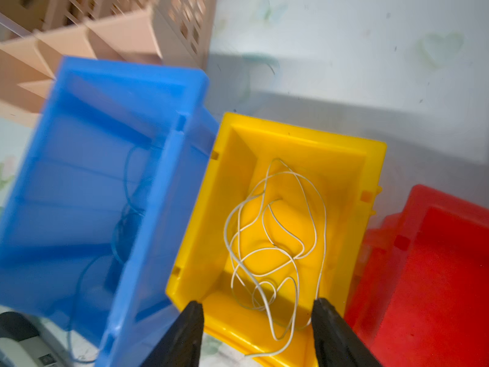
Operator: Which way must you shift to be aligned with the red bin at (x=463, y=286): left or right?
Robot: right
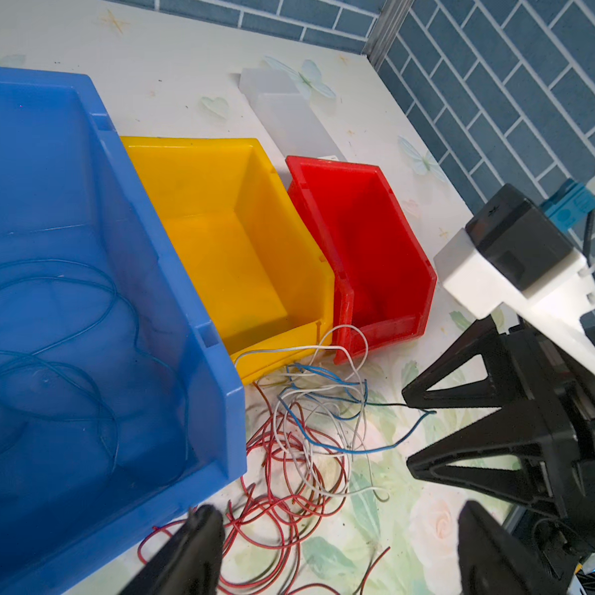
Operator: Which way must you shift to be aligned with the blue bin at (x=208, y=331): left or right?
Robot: left
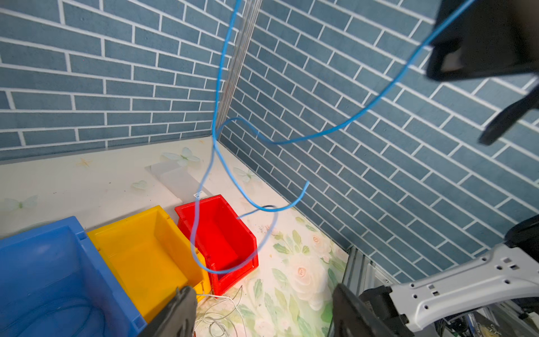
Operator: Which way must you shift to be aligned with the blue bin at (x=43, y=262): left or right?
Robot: left
